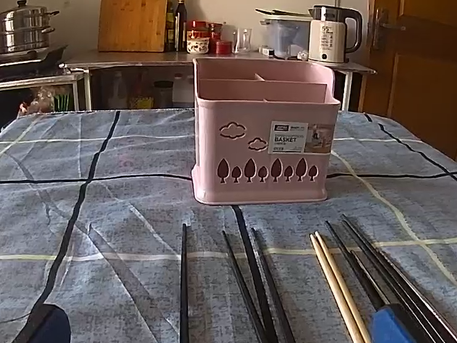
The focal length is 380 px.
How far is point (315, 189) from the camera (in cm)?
41.3
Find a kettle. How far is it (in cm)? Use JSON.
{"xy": [327, 30], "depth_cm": 130.3}
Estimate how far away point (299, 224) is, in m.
0.36
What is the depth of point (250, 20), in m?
1.67
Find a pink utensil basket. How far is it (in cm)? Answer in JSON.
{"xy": [266, 116], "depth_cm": 36.5}
